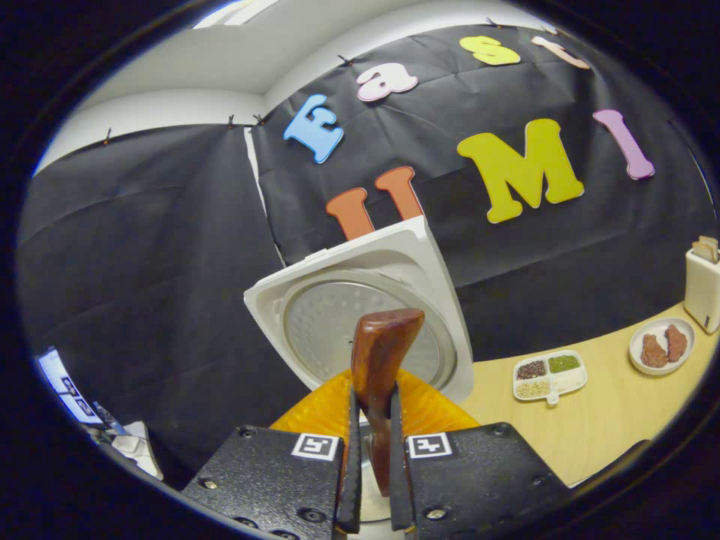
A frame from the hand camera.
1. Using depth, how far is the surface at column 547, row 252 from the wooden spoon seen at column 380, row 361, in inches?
27 in
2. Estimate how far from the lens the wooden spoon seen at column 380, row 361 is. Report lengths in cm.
10 cm
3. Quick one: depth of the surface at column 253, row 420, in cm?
66 cm
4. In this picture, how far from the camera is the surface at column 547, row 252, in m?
0.53 m
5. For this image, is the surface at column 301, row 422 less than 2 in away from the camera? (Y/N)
N
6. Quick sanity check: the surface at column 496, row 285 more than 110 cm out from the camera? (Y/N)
N
